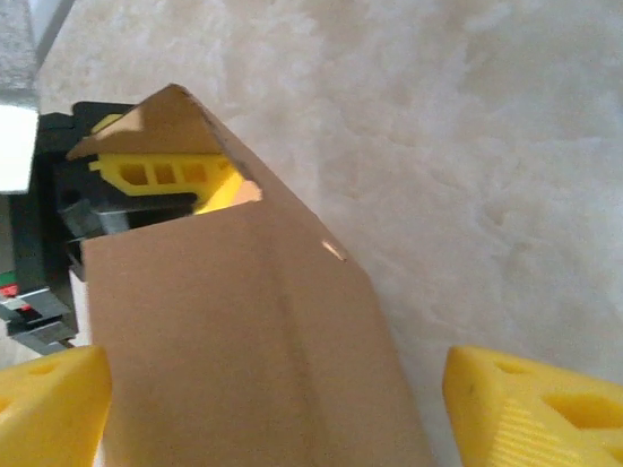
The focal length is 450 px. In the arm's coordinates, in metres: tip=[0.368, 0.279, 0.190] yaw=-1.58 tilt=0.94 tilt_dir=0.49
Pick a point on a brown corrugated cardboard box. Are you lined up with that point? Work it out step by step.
Brown corrugated cardboard box: at (238, 322)
Where the gripper would land if lowered vertically: (458, 358)
Offset right in the image ≈ -0.013 m
Offset up in the image ≈ 0.010 m
Image right, in the arm's axes = (cos(yaw), sin(yaw)) = (cos(-1.58), sin(-1.58)) = (-0.009, -1.000)
Image up, in the arm's axes = (-sin(yaw), cos(yaw)) = (1.000, -0.009)
Move = offset right · image right + offset up · image up = -0.013 · (-0.009, -1.000) + 0.010 · (1.000, -0.009) = (0.010, 0.013) m
Target = tip + move = (0.368, 0.279) + (0.010, 0.013) = (0.378, 0.292) m
Distance to move = √(0.010² + 0.013²) = 0.016 m
Lined up (within 0.02 m)? 0.016 < 0.02, so yes
